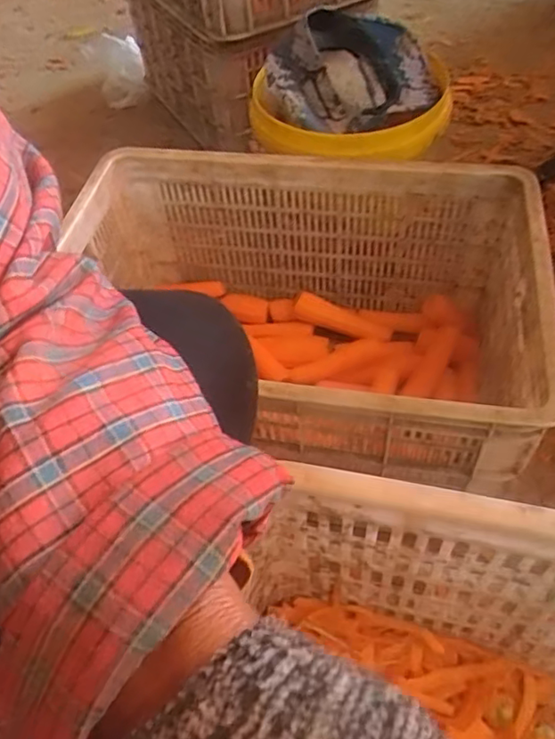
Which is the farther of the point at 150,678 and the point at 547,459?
the point at 547,459

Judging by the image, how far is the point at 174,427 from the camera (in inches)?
8.47

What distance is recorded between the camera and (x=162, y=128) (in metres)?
1.153

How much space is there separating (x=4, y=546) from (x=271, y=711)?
0.090 meters

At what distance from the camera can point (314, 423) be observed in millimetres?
545

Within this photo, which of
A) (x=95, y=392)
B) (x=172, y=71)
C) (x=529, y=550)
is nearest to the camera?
(x=95, y=392)

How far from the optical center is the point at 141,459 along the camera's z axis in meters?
0.199

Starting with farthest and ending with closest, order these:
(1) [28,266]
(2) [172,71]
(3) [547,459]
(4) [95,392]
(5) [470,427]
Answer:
1. (2) [172,71]
2. (3) [547,459]
3. (5) [470,427]
4. (1) [28,266]
5. (4) [95,392]

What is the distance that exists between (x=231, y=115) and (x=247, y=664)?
91.9 centimetres

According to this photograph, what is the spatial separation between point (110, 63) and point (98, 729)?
1.305 meters

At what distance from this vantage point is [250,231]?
0.766 meters

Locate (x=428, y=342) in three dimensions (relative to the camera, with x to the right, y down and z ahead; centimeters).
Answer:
(19.5, -3.5, 77.5)

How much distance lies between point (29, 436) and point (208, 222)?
2.016ft

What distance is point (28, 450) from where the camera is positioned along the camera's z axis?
0.187 meters

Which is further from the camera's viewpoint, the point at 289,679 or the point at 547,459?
the point at 547,459

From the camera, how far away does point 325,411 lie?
517mm

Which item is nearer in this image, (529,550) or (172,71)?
(529,550)

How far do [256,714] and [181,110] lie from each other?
1.130m

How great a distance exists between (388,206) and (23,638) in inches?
24.48

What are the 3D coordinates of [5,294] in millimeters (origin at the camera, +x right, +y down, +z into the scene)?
(-99, -28, 218)

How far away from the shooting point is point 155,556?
175 mm

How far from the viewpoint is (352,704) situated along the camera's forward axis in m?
0.149

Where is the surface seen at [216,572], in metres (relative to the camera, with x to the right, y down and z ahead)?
(-0.018, 0.060, 0.179)
